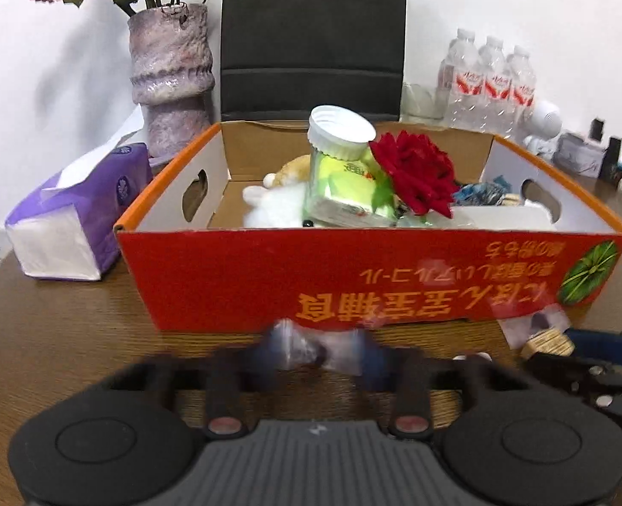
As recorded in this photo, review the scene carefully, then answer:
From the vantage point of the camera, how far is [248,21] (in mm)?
343

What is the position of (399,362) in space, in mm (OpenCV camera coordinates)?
(27, 34, 93)

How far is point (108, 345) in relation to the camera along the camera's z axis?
16.4 cm

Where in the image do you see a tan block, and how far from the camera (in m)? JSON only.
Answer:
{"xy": [547, 343], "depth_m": 0.146}

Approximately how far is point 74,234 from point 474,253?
0.255 metres

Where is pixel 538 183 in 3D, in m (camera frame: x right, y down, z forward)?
(0.226, -0.070, 0.254)

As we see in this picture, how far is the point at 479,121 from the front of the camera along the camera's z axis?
48.9 centimetres

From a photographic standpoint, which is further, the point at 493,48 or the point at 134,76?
the point at 493,48

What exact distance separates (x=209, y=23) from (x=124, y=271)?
435 millimetres

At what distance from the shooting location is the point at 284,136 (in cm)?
32.1

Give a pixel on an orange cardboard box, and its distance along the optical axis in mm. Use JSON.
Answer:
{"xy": [279, 274], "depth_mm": 147}

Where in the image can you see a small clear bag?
(317, 347)

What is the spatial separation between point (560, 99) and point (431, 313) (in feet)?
2.256

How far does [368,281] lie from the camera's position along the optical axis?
15.2cm

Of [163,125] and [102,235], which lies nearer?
[102,235]

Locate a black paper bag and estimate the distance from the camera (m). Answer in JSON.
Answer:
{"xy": [313, 40], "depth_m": 0.363}

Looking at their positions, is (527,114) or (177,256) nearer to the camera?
(177,256)

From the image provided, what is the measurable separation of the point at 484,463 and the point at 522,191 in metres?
0.322

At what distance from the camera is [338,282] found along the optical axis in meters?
0.151

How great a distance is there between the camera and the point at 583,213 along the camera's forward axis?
19.3 centimetres

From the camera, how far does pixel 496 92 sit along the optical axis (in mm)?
441

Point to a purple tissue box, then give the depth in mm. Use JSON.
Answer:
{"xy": [78, 215], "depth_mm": 177}

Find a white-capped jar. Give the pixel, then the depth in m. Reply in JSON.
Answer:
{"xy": [342, 155], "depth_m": 0.176}
